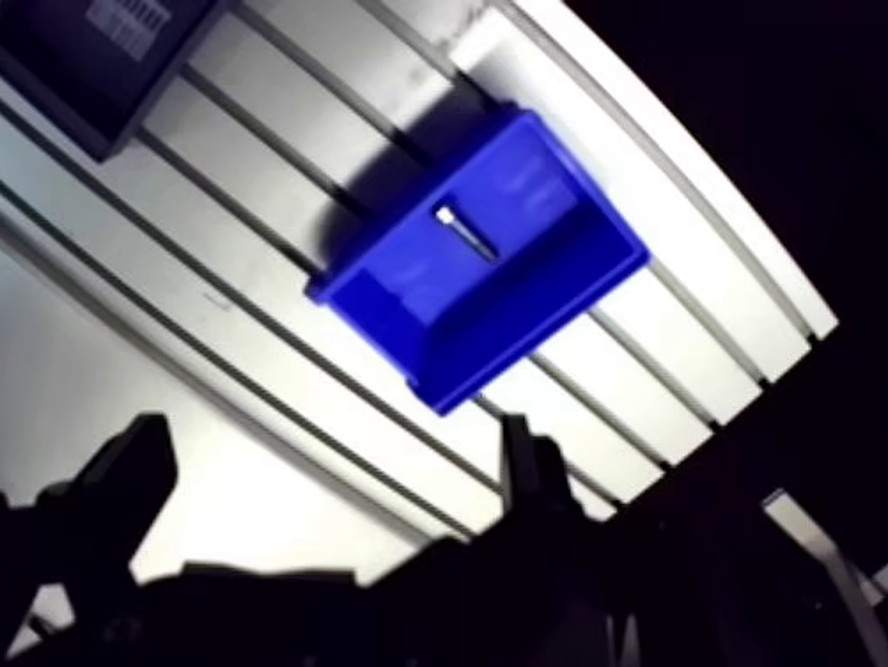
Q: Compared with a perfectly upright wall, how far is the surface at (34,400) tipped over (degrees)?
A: 90
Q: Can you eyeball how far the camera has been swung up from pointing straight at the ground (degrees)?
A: 26
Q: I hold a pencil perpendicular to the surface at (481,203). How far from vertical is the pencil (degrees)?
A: 2
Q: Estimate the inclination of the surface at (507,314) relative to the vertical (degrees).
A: 5
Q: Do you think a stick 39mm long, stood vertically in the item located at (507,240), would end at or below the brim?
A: yep
